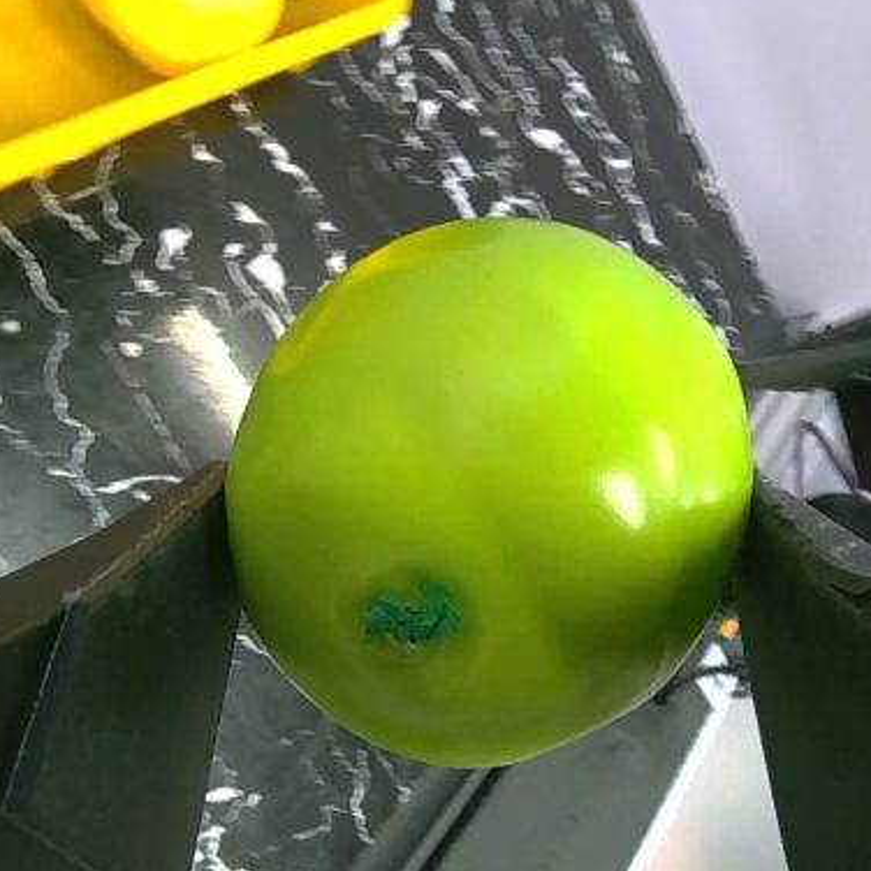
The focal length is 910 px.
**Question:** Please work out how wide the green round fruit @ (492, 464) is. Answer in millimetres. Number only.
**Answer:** 70

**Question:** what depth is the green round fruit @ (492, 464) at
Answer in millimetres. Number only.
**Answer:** 108

